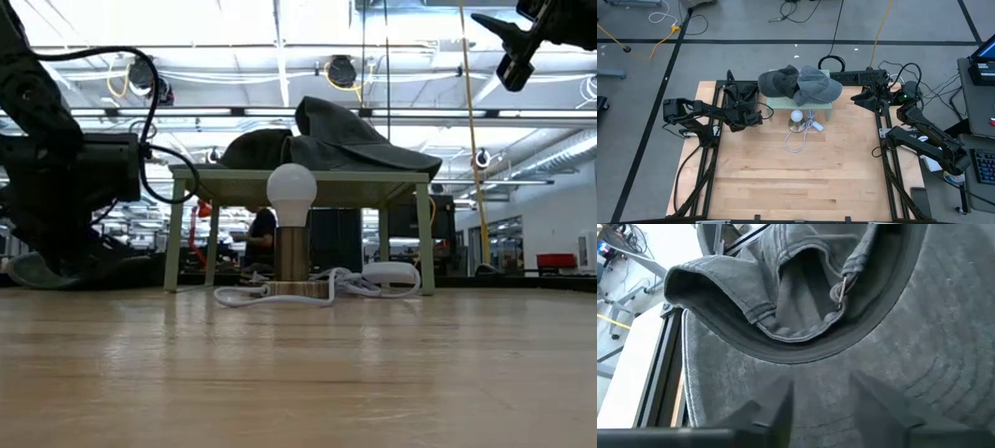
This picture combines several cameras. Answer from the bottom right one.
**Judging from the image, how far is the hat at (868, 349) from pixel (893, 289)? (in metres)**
0.030 metres

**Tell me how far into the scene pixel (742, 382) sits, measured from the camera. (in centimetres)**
13.2 centimetres

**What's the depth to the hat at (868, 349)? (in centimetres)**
10.9 centimetres

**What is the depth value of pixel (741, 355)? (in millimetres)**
134 millimetres

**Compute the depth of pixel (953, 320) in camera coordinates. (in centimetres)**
9.2 centimetres

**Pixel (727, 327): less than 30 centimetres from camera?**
Yes

